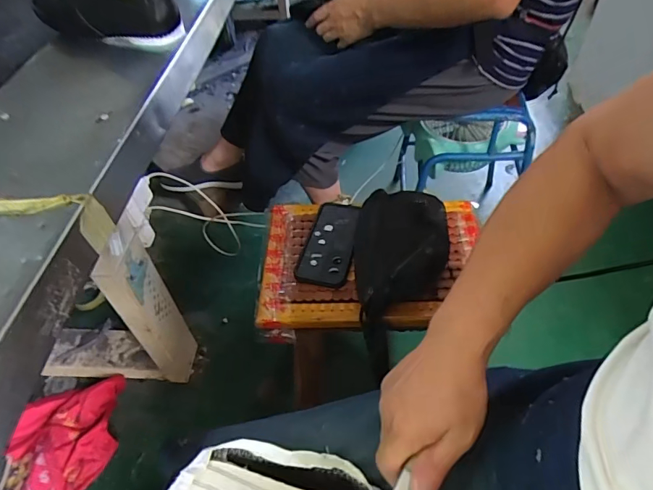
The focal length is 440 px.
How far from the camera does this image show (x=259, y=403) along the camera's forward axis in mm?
1084

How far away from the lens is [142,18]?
25.56 inches

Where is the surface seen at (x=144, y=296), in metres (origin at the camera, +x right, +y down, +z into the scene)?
(-0.335, 0.094, 0.804)

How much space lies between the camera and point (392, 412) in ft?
1.142

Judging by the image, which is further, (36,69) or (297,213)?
(297,213)

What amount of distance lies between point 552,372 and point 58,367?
3.349ft

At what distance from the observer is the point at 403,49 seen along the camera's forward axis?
2.899 ft

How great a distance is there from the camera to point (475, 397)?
13.25 inches

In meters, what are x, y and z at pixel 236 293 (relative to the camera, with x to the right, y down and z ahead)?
(-0.253, 0.135, 1.226)

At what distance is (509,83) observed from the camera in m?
0.896

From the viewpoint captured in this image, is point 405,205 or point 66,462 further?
point 66,462

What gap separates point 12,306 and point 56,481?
29.90 inches

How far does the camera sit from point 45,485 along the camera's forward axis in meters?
0.892

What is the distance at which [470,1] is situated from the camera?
26.89 inches

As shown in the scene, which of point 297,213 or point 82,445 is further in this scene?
point 82,445

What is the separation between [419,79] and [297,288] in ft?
1.676

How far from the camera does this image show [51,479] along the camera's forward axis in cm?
90.2

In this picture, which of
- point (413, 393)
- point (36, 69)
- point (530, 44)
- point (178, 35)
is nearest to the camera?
point (413, 393)

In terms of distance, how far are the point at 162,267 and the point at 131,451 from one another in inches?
19.54

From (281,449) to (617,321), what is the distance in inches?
36.79

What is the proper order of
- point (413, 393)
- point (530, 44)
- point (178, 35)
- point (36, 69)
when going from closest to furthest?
point (413, 393), point (36, 69), point (178, 35), point (530, 44)

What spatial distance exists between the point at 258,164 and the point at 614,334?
3.016 ft

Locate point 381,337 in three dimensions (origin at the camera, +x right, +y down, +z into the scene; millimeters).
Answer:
(79, 133, 627)
